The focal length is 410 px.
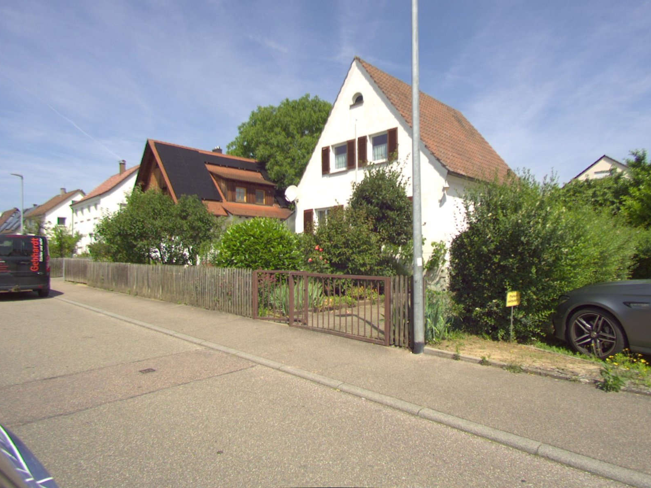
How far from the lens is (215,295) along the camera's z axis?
10397mm

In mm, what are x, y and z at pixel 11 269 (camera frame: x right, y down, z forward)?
(-9367, 734, 12321)

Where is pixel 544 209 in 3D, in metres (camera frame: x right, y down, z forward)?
(3.10, -0.48, 5.68)

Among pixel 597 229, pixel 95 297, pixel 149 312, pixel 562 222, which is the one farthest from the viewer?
pixel 95 297

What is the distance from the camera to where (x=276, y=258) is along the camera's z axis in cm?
994

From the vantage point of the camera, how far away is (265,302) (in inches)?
371

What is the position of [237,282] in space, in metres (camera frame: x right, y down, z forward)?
(-1.93, 0.81, 8.92)

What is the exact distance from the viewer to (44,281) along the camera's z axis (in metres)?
13.0

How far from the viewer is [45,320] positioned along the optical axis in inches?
358

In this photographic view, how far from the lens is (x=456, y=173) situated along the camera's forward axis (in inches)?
551

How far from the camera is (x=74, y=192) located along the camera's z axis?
60597mm

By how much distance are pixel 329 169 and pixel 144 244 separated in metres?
8.12

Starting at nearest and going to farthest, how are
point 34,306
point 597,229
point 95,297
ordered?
point 597,229 → point 34,306 → point 95,297

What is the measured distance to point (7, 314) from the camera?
9883 millimetres

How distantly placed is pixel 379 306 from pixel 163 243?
821 cm

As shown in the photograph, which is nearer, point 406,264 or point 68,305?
point 68,305

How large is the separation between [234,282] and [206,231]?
885 cm

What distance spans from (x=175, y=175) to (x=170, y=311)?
21.3 meters

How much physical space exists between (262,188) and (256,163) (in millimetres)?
4797

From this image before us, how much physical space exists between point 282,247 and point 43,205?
68.6m

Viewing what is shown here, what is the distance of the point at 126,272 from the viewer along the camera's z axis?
1356cm

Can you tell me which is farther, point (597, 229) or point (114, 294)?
point (114, 294)

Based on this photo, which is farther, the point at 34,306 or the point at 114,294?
the point at 114,294
